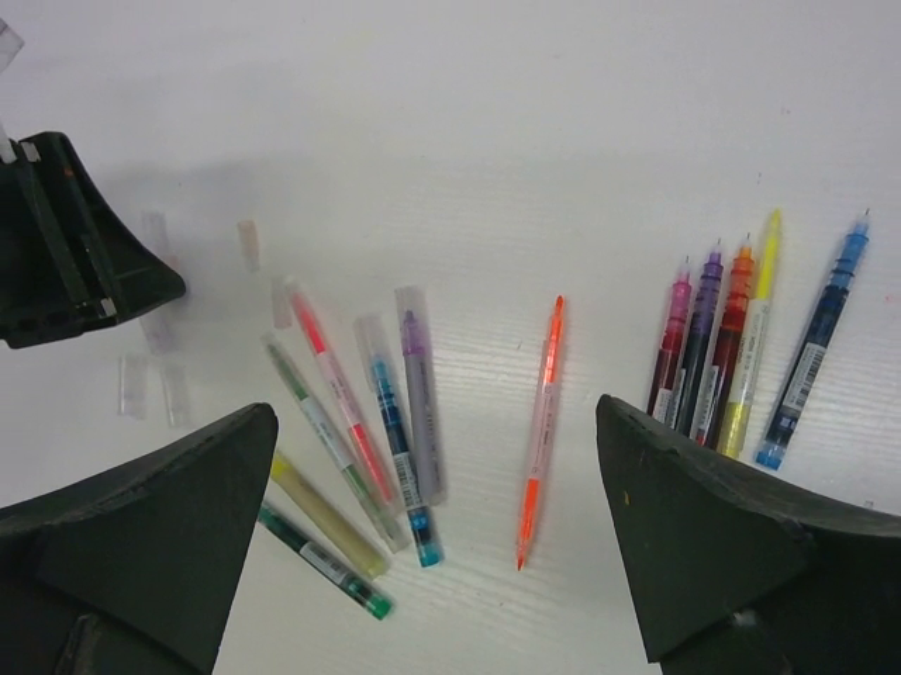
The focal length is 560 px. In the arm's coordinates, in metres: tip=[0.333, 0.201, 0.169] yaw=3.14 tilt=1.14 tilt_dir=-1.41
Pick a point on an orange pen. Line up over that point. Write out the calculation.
Orange pen: pixel (549, 378)
Where the gripper would land: (543, 441)
Offset right in the image ≈ 0.006 m
Offset up in the image ≈ 0.031 m
Image right, in the arm's axes = (cos(yaw), sin(yaw)) = (cos(3.14), sin(3.14)) = (-1.000, 0.002)
Image up, in the arm's axes = (-sin(yaw), cos(yaw)) = (-0.002, -1.000)
Move = offset right × image right + offset up × image up = 0.006 × (-1.000, 0.002) + 0.031 × (-0.002, -1.000) = (-0.006, -0.031) m
Target = tip + move = (0.333, 0.201) + (-0.006, -0.031) = (0.327, 0.170) m
Length of the move = √((-0.006)² + (-0.031)²) = 0.032 m
Lined up to begin with (within 0.02 m)? 0.032 ≥ 0.02, so no
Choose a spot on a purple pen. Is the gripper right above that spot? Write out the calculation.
Purple pen: pixel (411, 301)
Where the gripper would land: (543, 441)
Offset right in the image ≈ -0.069 m
Offset up in the image ≈ 0.081 m
Image right, in the arm's axes = (cos(yaw), sin(yaw)) = (cos(3.14), sin(3.14)) = (-1.000, 0.002)
Image up, in the arm's axes = (-sin(yaw), cos(yaw)) = (-0.002, -1.000)
Move = offset right × image right + offset up × image up = -0.069 × (-1.000, 0.002) + 0.081 × (-0.002, -1.000) = (0.069, -0.081) m
Target = tip + move = (0.333, 0.201) + (0.069, -0.081) = (0.402, 0.120) m
Length of the move = √(0.069² + (-0.081)²) = 0.106 m
Lined up (within 0.02 m)? 0.106 ≥ 0.02, so no
